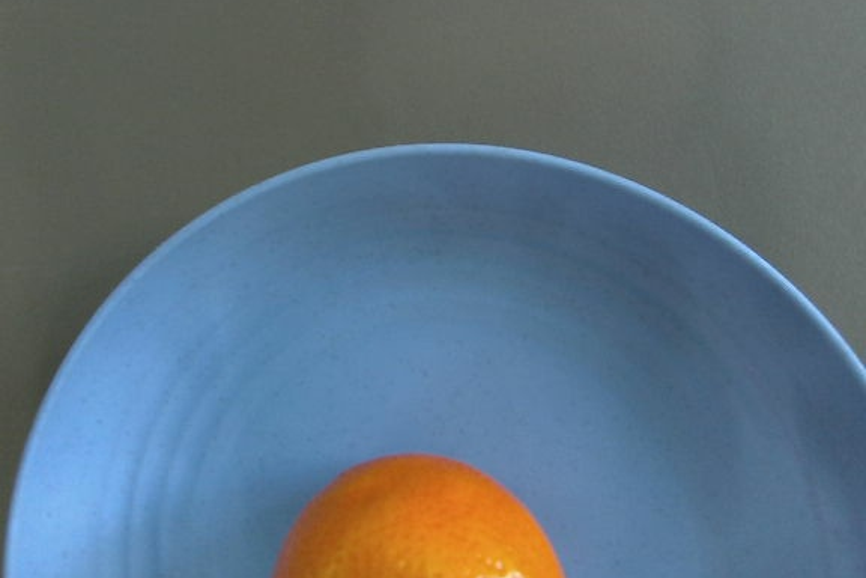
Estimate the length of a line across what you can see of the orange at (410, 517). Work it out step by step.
Physical size ≈ 5.8 cm
Opposite edges: (299, 517), (532, 517)
Apparent size = 532 - 299 = 233 px
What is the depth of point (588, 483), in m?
0.186
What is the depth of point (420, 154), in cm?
17.0
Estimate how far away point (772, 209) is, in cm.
18.6
